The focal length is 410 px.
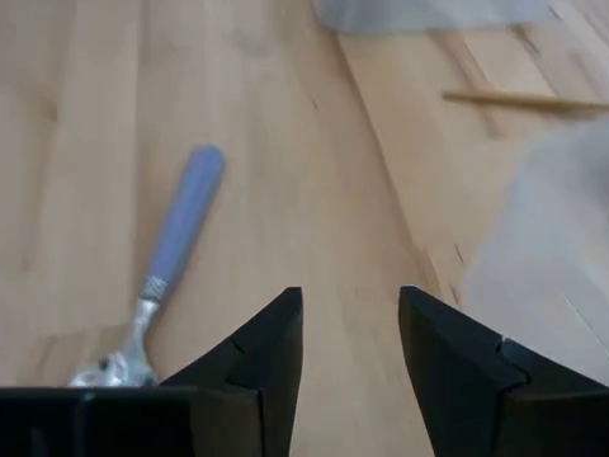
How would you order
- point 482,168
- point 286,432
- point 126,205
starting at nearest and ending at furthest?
point 286,432 → point 126,205 → point 482,168

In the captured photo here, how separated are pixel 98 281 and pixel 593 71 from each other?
346 mm

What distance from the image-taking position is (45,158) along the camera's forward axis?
0.229 m

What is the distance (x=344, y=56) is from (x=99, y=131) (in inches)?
6.51

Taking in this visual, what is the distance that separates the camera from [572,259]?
0.678ft

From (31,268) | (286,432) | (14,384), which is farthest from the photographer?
(31,268)

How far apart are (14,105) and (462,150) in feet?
0.880

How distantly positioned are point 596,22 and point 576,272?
0.242 m

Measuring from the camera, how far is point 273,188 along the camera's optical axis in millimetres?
224

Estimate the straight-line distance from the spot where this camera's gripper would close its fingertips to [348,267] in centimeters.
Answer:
9.2

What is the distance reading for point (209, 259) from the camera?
0.656 feet

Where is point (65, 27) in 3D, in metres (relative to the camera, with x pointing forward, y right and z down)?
(0.291, -0.166, -0.140)

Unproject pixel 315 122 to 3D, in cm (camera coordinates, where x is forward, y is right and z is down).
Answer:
(25.1, 0.7, -6.4)

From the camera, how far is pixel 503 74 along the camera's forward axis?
28.3 centimetres

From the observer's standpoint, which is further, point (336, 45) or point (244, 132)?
point (336, 45)

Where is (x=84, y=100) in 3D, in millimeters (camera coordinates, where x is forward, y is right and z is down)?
(253, -133, -77)

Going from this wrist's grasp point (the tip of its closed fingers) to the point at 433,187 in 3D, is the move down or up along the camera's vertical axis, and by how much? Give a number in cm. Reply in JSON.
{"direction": "up", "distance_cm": 4.2}

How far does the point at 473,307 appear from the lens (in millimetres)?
191

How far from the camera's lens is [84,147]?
0.234 m

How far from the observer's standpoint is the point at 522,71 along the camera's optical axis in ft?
0.935

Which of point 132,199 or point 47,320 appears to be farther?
point 132,199

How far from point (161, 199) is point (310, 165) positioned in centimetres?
8.2

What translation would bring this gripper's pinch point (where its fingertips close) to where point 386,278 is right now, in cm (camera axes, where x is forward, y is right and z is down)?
(8.9, 2.5, 0.5)

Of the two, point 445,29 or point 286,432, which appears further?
point 445,29

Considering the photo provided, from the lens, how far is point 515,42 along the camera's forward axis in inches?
11.91

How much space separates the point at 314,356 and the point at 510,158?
0.547 ft

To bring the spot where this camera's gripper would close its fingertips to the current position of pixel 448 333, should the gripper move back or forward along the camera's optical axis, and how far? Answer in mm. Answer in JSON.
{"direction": "back", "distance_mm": 31}
